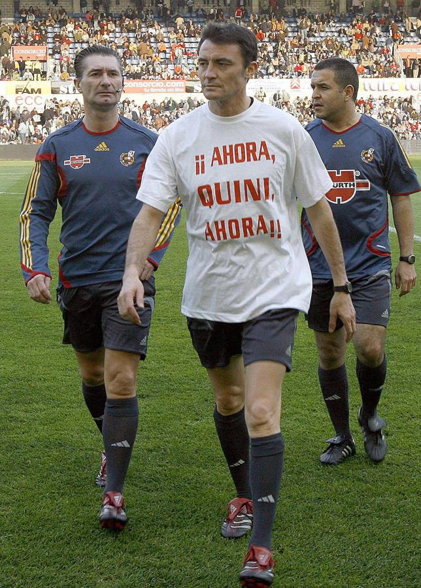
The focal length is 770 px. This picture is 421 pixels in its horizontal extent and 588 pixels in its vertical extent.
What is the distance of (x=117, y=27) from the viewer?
44.7 m

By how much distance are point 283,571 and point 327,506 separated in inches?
24.1

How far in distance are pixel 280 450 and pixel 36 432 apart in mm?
2082

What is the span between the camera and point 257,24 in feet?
151

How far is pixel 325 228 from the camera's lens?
3.14m

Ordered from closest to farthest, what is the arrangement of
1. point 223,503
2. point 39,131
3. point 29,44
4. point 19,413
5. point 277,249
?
point 277,249 < point 223,503 < point 19,413 < point 39,131 < point 29,44

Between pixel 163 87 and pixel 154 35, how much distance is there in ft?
27.2

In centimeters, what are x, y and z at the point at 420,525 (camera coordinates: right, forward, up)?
(92, 336, -102)

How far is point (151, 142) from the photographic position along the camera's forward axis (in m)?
3.76

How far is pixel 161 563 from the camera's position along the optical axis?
3.07 metres

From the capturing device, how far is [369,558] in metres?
3.07

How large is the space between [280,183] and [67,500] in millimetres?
1838

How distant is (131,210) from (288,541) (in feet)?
5.43

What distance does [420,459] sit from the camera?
412cm

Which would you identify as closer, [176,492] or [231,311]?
[231,311]

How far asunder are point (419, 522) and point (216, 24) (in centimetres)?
229

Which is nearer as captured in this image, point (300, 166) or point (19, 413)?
point (300, 166)

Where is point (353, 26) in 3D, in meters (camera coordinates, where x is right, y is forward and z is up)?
(8.62, 46.09, 16.08)

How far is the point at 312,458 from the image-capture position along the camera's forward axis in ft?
13.6

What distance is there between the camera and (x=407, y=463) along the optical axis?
160 inches

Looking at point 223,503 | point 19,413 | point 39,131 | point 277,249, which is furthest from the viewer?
point 39,131

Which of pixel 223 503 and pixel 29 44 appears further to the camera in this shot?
pixel 29 44

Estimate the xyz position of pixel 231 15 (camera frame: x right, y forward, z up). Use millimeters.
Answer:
(1255, 46781, 16997)
